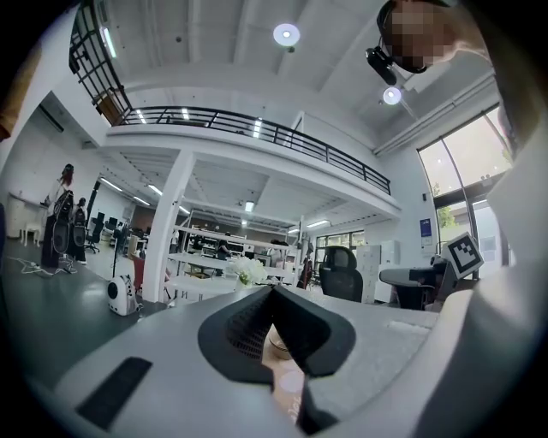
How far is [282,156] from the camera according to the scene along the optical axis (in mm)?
2084

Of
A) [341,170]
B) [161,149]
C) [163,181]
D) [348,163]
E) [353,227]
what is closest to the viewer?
[161,149]

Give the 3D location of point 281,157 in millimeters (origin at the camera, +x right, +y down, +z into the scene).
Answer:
(169, -1085, 2099)

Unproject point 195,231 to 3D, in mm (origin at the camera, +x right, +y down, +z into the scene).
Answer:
(-1060, 153, 1660)

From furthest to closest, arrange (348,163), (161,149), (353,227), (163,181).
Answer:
(353,227) > (163,181) > (348,163) > (161,149)

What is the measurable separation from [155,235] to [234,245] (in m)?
4.412

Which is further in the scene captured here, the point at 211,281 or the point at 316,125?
the point at 316,125

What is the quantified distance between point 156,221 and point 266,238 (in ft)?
14.986

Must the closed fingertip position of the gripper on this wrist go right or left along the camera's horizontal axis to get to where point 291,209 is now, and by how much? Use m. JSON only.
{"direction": "right", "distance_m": 0.648}

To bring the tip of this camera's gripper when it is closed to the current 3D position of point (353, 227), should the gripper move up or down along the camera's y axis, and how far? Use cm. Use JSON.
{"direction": "down", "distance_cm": 18.8}

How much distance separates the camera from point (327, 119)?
3.136 meters

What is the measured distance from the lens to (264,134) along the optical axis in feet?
7.881

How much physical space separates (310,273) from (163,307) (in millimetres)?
2484

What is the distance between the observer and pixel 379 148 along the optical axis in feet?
10.796

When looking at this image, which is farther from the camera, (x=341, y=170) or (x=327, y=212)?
(x=327, y=212)

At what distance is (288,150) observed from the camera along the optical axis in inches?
81.45

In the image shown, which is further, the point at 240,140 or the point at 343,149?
the point at 343,149

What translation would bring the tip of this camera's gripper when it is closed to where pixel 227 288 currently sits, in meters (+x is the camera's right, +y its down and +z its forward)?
(-0.702, 1.025, 1.737)

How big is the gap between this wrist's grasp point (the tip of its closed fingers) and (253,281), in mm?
349

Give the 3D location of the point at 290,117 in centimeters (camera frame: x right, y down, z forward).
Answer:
(68.2, -365.9, 385.4)

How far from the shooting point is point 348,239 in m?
4.543

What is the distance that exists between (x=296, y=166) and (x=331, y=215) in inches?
104.14

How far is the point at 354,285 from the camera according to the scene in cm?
61.8

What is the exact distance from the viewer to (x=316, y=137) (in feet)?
9.730

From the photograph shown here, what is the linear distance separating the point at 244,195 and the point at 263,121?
205.7 cm

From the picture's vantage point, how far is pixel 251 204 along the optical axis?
335.2 cm

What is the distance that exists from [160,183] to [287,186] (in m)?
4.031
